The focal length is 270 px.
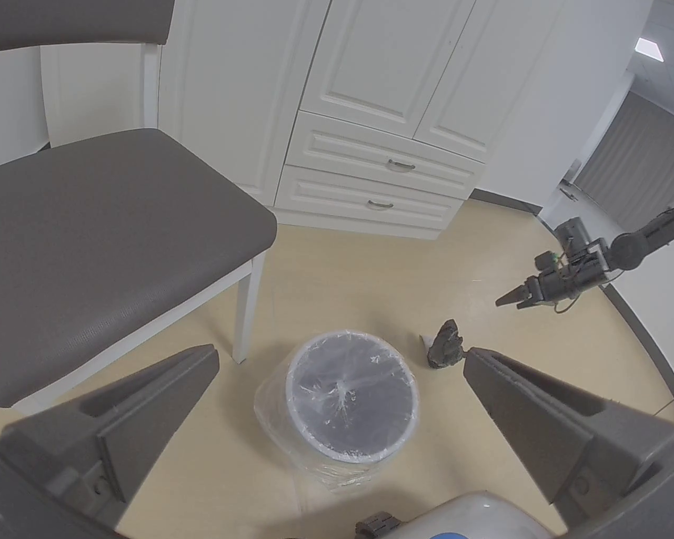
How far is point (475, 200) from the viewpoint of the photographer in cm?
190.0

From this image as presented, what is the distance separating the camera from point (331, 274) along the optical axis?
3.074 ft

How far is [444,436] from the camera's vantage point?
660mm

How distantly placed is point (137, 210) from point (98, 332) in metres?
0.160

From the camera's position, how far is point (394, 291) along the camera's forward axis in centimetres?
98.1

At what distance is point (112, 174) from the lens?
11.68 inches

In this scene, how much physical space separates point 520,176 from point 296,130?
1938 millimetres

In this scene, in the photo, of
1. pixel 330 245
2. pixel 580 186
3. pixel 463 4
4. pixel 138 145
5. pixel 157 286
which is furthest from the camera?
pixel 580 186

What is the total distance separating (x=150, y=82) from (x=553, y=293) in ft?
2.674

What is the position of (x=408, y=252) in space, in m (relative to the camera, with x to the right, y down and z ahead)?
(0.310, -0.069, 1.166)

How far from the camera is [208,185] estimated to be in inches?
13.96

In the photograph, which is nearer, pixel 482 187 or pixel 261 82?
pixel 261 82

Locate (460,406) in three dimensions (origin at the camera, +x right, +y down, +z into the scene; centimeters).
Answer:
(35.4, 41.1, 73.5)

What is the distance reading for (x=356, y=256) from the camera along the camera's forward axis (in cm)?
104.2

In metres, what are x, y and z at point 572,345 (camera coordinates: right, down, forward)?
(1.130, 0.420, 1.072)

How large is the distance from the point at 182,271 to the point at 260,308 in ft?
1.725

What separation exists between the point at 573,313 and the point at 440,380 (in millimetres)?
1161

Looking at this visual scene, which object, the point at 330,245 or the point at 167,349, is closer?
the point at 167,349

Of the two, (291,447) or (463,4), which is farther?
(463,4)

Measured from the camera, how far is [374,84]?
67.0cm

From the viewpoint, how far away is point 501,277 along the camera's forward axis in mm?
1273

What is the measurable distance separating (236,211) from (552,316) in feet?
5.051

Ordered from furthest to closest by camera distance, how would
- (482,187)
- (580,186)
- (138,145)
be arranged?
(580,186), (482,187), (138,145)
